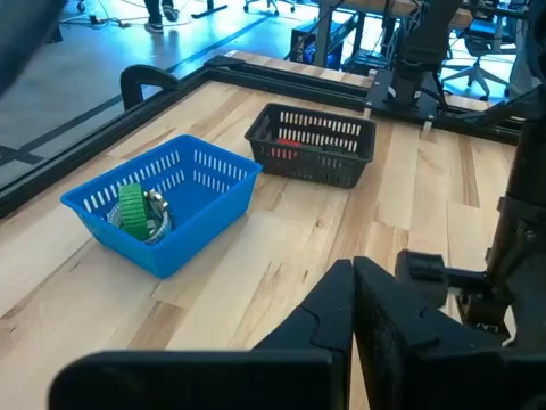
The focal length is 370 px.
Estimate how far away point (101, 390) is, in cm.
3.5
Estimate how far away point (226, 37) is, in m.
3.63
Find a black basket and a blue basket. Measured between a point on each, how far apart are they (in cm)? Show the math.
Black basket: at (294, 149), depth ≈ 43.8 cm
Blue basket: at (203, 177), depth ≈ 43.1 cm
Gap across the image ≈ 11.1 cm
Depth gap = 43.8 − 43.1 = 0.7 cm
Distance = √(gap across the image² + depth gap²) = √(11.1² + 0.7²) = 11.1 cm
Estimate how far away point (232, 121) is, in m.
0.58
